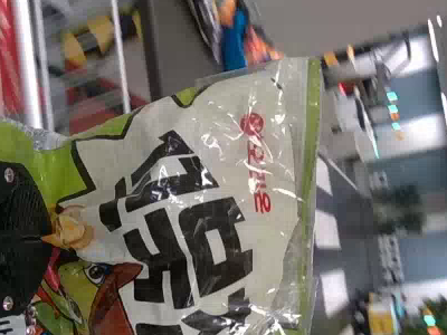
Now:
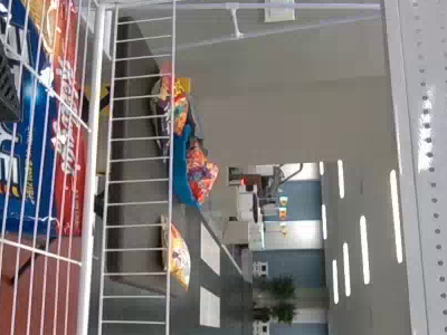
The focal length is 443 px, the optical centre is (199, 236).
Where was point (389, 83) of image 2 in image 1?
out of view
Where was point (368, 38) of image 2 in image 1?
out of view
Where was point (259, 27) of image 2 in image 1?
out of view
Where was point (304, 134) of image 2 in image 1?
out of view
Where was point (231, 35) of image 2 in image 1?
out of view
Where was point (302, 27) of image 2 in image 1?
out of view
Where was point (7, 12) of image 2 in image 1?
out of view
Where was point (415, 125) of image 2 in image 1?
out of view
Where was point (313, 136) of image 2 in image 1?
out of view
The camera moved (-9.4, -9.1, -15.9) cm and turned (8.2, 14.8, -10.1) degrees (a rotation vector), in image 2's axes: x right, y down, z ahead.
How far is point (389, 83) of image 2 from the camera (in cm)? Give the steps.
Match in image 1: out of view, so can't triangulate
Depth by eye ≈ 47.6 cm
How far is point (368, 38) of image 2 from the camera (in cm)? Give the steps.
Match in image 1: out of view, so can't triangulate
Depth by eye ≈ 158.9 cm
